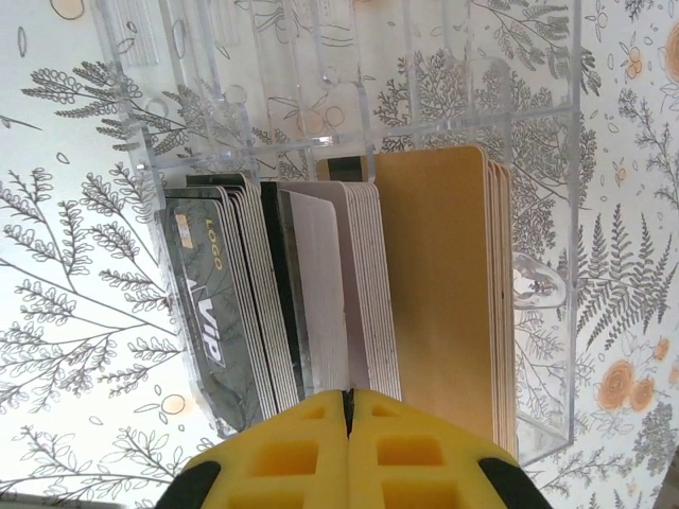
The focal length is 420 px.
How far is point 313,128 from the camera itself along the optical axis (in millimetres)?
174

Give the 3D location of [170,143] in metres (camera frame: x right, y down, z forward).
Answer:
(-0.064, -0.041, 0.152)

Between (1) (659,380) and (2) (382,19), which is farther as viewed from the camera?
(1) (659,380)

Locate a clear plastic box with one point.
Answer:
(530, 106)

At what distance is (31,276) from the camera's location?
0.141 metres

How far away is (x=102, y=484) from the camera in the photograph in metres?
0.164

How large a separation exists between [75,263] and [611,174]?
0.298 meters

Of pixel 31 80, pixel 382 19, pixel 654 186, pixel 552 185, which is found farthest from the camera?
pixel 654 186

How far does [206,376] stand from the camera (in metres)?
0.165

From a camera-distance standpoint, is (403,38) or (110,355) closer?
(110,355)

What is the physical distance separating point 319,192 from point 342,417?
0.189 feet

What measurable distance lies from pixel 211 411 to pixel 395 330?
10.4 centimetres

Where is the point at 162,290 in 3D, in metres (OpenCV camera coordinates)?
(-0.070, 0.014, 0.160)

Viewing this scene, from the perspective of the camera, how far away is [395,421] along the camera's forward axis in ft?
0.247

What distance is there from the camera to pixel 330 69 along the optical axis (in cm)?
17.3

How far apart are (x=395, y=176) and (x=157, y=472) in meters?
0.159

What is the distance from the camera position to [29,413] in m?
0.148

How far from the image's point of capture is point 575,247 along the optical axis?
262 mm
